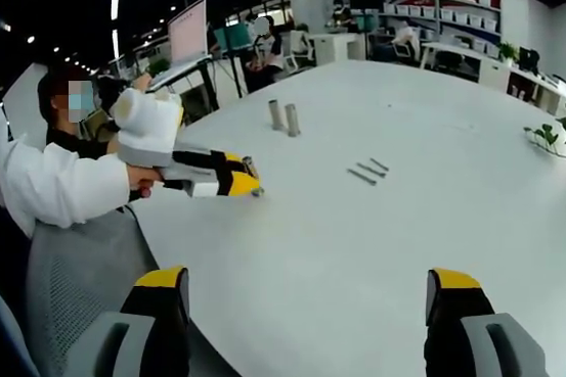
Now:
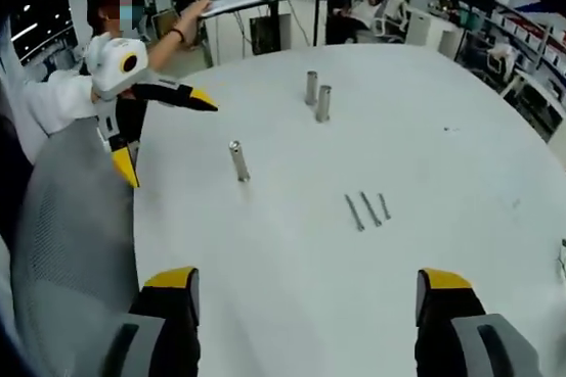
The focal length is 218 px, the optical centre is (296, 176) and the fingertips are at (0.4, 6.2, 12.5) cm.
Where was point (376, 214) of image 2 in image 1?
[377, 171]
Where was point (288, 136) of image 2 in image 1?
[275, 153]
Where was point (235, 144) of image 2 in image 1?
[246, 159]
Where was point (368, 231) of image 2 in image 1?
[379, 183]
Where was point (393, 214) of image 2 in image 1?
[389, 166]
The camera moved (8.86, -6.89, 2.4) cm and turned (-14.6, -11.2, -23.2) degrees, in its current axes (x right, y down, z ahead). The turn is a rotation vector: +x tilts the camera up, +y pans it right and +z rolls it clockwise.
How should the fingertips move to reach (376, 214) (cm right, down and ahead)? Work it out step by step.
In image 1: (377, 171)
Lens distortion: small
Corrected for the turn = (377, 171) rotated by (14.6, 11.2, 23.2) degrees = (438, 158)
Shift in x = 438 − 376 = 62 px
Pixels from centre = 438 − 296 = 142 px
Depth = (focal length × move right − pixels from centre × move ahead) ÷ shift = (218 × 8.86 − 142 × 2.4) ÷ 62 = (1931.48 − 340.8) ÷ 62 = 1590.68 ÷ 62 = 25.7 cm
Right of the camera ≈ 9.9 cm
Down from the camera ≈ 4.7 cm
From the fingertips = (right, down, depth) − fingertips = (9.9, 4.7, 25.7) − (0.4, 6.2, 12.5) = (9.5, -1.5, 13.2) cm
If I closed now, would that point be between the fingertips? no
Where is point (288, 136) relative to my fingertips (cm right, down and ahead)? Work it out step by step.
In image 1: (275, 153)
Lens distortion: small
Corrected for the turn = (275, 153) rotated by (14.6, 11.2, 23.2) degrees = (340, 97)
Shift in x = 340 − 288 = 52 px
Pixels from centre = 340 − 296 = 44 px
Depth = (focal length × move right − pixels from centre × move ahead) ÷ shift = (218 × 8.86 − 44 × 2.4) ÷ 52 = (1931.48 − 105.6) ÷ 52 = 1825.88 ÷ 52 = 35.1 cm
Right of the camera = (x − centre x) × depth ÷ focal length = (288 − 296) × 35.1 ÷ 218 = -1.3 cm
Down from the camera = (y − centre y) × depth ÷ focal length = (136 − 176) × 35.1 ÷ 218 = -6.4 cm
From the fingertips = (right, down, depth) − fingertips = (-1.3, -6.4, 35.1) − (0.4, 6.2, 12.5) = (-1.7, -12.6, 22.6) cm
If I closed now, would that point be between the fingertips? no
